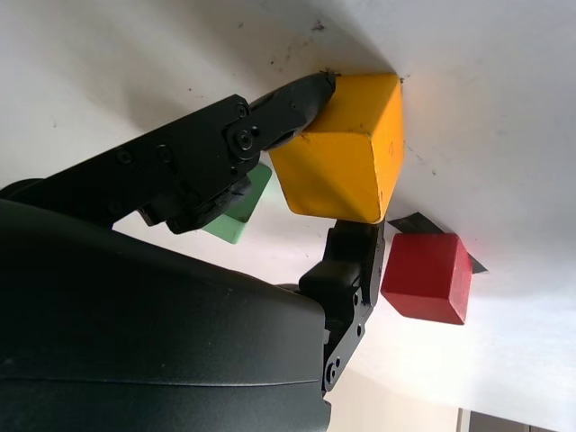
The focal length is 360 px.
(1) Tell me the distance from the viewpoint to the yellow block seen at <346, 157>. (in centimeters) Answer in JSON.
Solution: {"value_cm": 12.6}
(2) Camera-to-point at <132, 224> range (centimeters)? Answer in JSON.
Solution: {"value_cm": 46.4}
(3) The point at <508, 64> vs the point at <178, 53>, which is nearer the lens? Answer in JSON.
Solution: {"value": "point at <508, 64>"}
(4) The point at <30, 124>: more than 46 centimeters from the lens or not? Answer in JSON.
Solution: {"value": false}
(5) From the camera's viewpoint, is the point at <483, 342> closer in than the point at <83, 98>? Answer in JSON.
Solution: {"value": false}
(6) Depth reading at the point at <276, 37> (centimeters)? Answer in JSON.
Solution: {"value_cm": 16.2}
